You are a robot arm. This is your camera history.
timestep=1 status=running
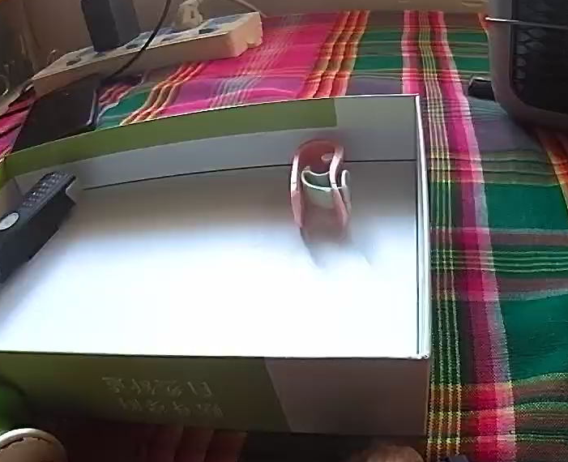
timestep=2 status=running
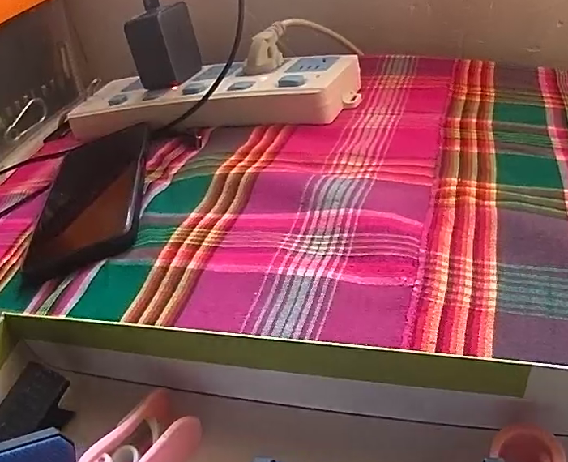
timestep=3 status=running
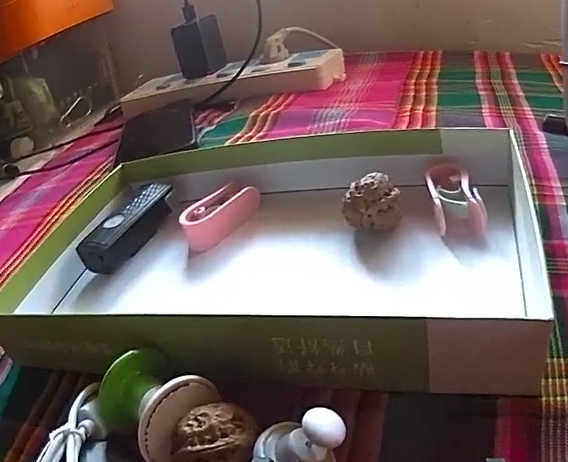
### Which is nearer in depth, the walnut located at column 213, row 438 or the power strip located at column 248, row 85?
The walnut

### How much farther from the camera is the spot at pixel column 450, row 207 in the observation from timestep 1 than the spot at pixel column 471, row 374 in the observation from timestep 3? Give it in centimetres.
5.9 cm

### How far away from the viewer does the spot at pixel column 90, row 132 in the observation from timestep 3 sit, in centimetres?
58.2 cm

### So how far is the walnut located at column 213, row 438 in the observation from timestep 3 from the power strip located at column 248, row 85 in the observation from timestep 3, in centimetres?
42.1 cm

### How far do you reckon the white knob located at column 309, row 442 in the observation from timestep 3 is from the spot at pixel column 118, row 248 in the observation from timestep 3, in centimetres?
17.9 cm

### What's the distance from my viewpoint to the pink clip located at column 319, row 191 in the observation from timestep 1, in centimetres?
20.0 cm

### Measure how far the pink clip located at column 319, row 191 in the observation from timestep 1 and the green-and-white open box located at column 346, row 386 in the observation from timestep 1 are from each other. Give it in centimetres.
10.0 cm

